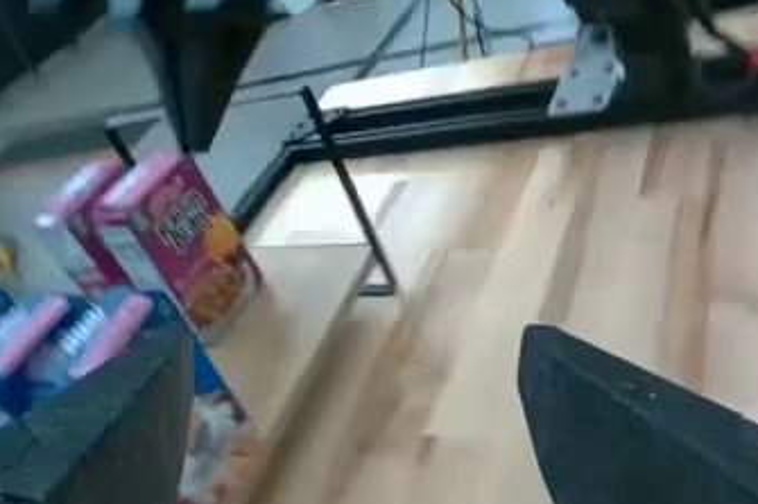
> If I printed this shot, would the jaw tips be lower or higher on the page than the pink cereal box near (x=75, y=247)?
Lower
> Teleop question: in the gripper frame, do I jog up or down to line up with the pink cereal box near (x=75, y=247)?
Down
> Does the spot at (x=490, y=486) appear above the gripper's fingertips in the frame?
No
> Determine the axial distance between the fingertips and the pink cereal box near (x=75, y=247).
38cm
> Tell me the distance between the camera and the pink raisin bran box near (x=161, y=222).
49cm
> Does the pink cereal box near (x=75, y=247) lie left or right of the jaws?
Left
